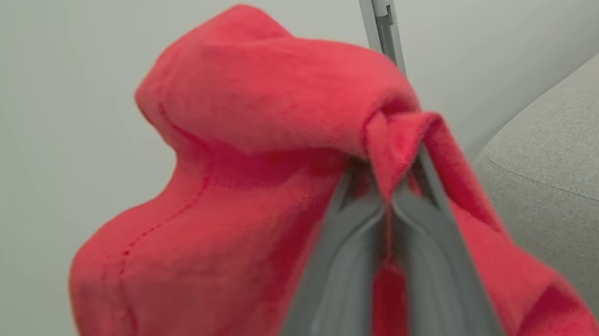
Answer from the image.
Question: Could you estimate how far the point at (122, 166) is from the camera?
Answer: 54.9 cm.

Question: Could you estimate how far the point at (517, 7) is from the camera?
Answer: 88.8 cm.

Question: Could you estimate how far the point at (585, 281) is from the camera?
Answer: 43.1 cm.

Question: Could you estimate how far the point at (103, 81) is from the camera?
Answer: 51.4 cm.

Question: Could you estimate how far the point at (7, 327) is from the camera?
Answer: 53.3 cm.

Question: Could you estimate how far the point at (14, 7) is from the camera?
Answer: 45.4 cm.

